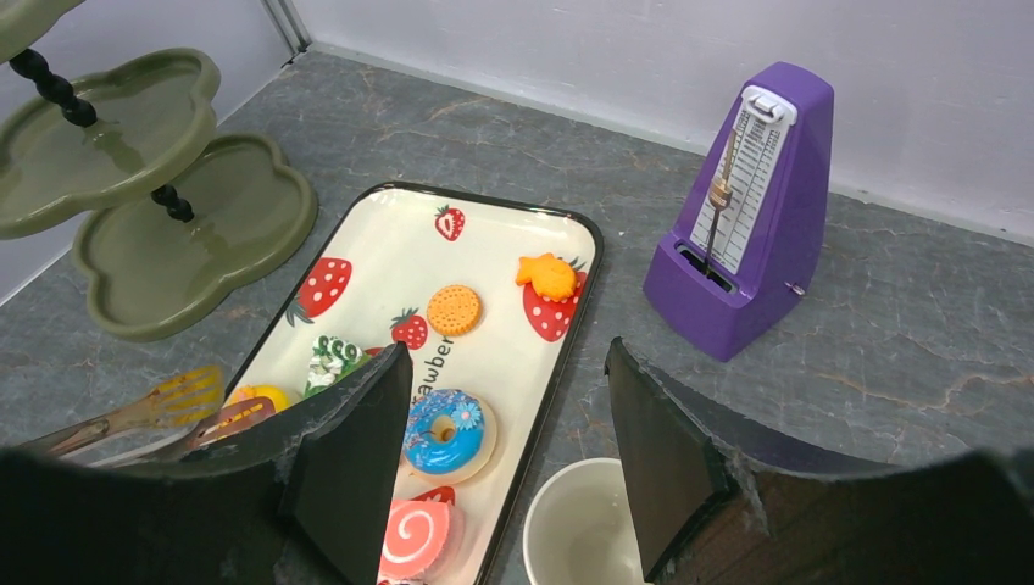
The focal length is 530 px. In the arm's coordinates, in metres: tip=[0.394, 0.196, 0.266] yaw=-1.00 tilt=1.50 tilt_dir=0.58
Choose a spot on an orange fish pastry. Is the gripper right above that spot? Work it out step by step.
Orange fish pastry: pixel (544, 271)
Going straight down, the gripper lands at: (554, 495)
Error right in the image ≈ -0.007 m
Error up in the image ≈ 0.204 m
Image right, in the arm's axes = (cos(yaw), sin(yaw)) = (cos(-1.00), sin(-1.00)) = (0.540, -0.841)
Image up, in the arm's axes = (-sin(yaw), cos(yaw)) = (0.841, 0.540)
Move = error right * image right + error up * image up = -0.007 * (0.540, -0.841) + 0.204 * (0.841, 0.540) = (0.168, 0.116) m
Goal = tip + move = (0.394, 0.196) + (0.168, 0.116) = (0.562, 0.312) m
Length of the move = sqrt(0.168^2 + 0.116^2) = 0.204 m
Lined up (within 0.02 m)? 0.204 >= 0.02, so no
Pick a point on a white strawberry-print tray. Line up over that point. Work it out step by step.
White strawberry-print tray: pixel (421, 238)
Going straight down, the gripper lands at: (554, 495)
Error right in the image ≈ -0.127 m
Error up in the image ≈ 0.270 m
Image right, in the arm's axes = (cos(yaw), sin(yaw)) = (cos(-1.00), sin(-1.00)) = (0.540, -0.841)
Image up, in the arm's axes = (-sin(yaw), cos(yaw)) = (0.841, 0.540)
Move = error right * image right + error up * image up = -0.127 * (0.540, -0.841) + 0.270 * (0.841, 0.540) = (0.158, 0.253) m
Goal = tip + move = (0.394, 0.196) + (0.158, 0.253) = (0.552, 0.449) m
Length of the move = sqrt(0.158^2 + 0.253^2) = 0.298 m
Lined up before moving (within 0.02 m)? 0.298 >= 0.02, so no
